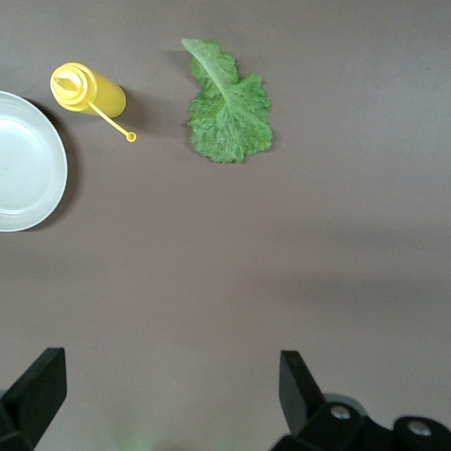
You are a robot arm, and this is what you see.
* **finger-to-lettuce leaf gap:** 38.7 centimetres.
